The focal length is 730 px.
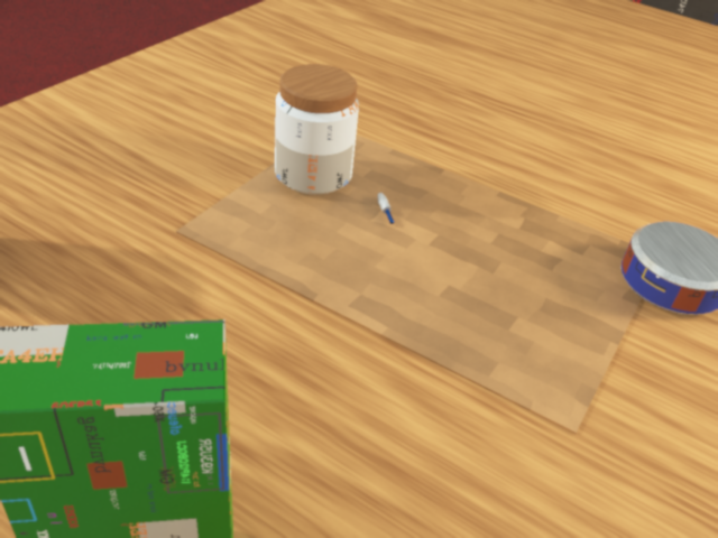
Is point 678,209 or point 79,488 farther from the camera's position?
point 678,209

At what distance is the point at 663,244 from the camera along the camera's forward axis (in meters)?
0.590

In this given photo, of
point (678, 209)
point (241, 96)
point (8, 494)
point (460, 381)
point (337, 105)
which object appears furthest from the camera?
point (241, 96)

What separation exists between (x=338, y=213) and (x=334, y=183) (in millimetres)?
30

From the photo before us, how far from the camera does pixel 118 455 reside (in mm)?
282

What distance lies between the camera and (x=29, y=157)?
668 millimetres

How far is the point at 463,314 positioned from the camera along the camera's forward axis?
1.831ft

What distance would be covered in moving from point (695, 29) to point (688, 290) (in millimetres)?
670

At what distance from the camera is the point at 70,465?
0.925 feet

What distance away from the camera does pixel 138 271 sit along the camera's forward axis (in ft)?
1.851

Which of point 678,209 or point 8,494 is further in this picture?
point 678,209

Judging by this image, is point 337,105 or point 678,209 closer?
point 337,105

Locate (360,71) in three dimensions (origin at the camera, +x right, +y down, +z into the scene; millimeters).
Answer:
(2, -234, 865)

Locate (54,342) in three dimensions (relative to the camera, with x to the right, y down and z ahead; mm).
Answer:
(-118, 28, 284)

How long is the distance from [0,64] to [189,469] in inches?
104.84

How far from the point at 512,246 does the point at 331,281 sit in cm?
16.6

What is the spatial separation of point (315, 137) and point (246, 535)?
0.333 metres

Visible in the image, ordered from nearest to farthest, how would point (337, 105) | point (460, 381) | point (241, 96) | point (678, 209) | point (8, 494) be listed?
point (8, 494) → point (460, 381) → point (337, 105) → point (678, 209) → point (241, 96)

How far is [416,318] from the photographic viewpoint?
550mm

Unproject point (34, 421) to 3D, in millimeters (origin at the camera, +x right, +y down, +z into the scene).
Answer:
(-117, 55, 263)

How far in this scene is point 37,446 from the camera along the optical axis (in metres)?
0.272

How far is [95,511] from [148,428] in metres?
0.060

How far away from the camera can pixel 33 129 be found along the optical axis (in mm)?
704
